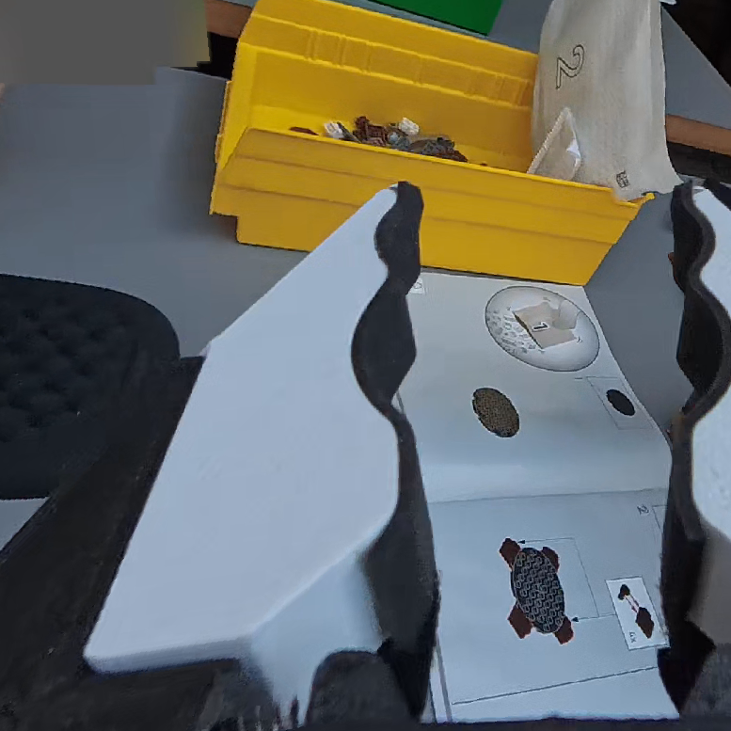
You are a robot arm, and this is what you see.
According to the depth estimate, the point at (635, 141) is forty-eight centimetres from the camera.
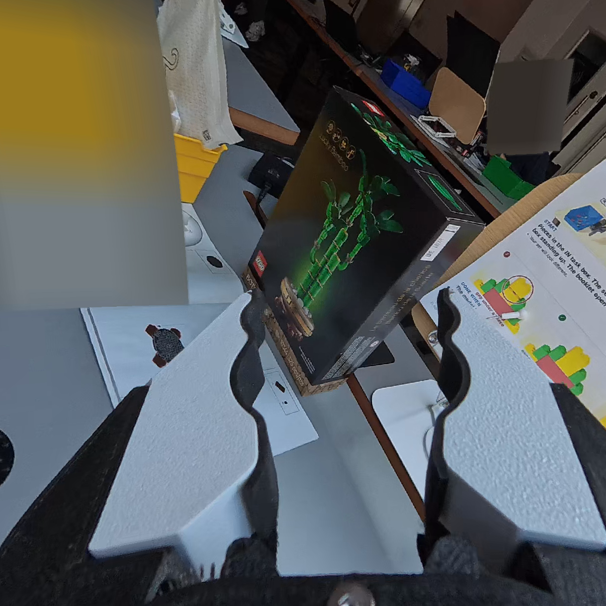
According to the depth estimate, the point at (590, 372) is thirty-three centimetres from the camera.
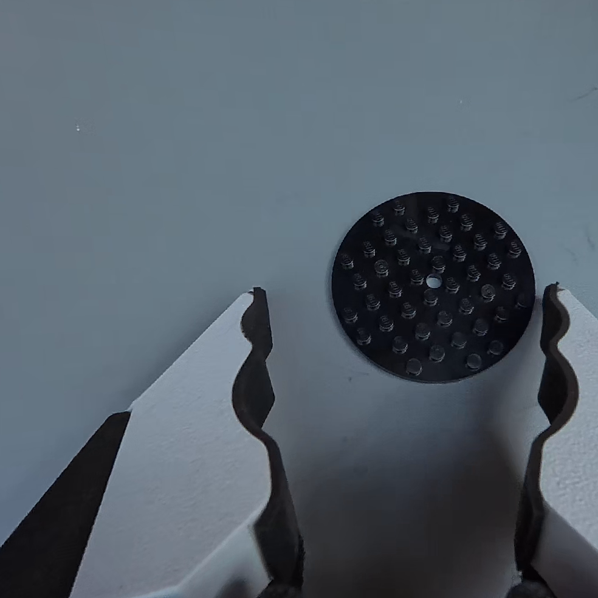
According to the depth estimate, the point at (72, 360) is sixteen centimetres from the camera.
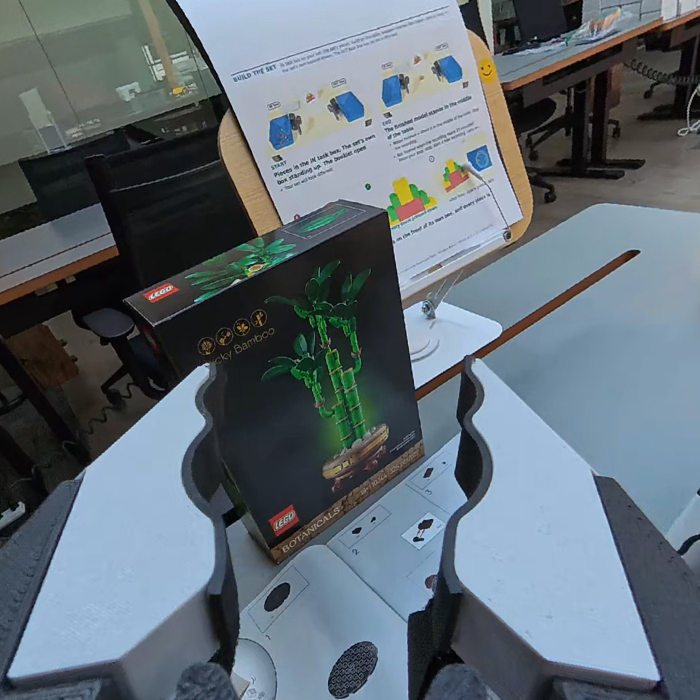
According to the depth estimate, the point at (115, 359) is two hundred sixty-five centimetres from the camera.
